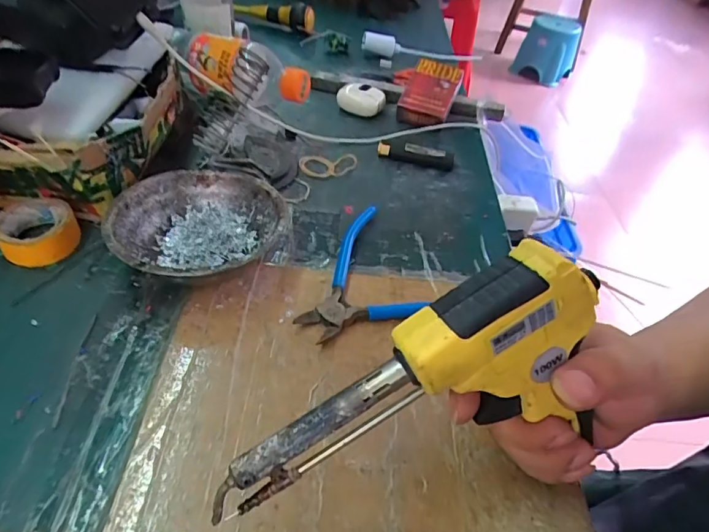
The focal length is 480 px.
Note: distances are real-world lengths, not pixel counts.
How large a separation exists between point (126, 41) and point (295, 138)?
176 mm

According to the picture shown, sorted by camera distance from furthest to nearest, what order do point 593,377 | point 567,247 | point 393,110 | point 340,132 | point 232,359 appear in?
point 567,247, point 393,110, point 340,132, point 232,359, point 593,377

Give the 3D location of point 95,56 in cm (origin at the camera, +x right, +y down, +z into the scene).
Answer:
(-22.1, -17.9, 40.9)

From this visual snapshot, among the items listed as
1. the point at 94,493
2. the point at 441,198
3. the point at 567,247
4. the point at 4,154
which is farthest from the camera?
the point at 567,247

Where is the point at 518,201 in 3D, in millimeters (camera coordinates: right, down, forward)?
(193, -76, 561)

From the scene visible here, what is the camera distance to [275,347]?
1.067 feet

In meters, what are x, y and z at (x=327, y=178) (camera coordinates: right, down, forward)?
(-0.026, -0.087, 0.471)

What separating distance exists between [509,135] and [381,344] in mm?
390

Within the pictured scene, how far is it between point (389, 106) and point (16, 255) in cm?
42.5

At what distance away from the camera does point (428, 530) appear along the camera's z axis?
0.256 m

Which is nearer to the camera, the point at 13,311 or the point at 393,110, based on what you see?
the point at 13,311

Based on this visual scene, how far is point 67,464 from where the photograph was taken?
26.4 cm

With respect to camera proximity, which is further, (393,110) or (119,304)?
(393,110)

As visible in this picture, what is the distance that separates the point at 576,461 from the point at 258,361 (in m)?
0.196

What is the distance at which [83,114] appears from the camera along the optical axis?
1.284 feet

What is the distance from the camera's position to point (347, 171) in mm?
480

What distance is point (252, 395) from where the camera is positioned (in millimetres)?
300

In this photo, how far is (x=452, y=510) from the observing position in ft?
0.870

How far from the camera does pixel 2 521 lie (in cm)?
24.3

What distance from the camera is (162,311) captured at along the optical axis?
1.126 feet

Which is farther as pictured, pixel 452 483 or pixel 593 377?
pixel 452 483

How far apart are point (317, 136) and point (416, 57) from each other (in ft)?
0.977

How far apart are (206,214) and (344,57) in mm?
405
